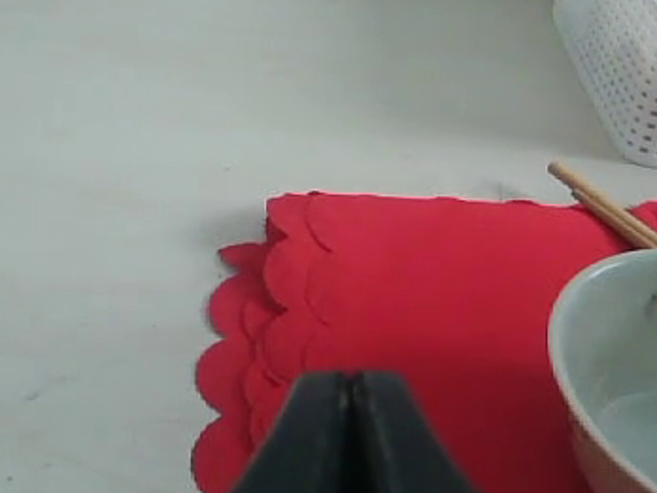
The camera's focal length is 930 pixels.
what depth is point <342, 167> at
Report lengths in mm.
469

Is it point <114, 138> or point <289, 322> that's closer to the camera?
point <289, 322>

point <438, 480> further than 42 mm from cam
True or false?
True.

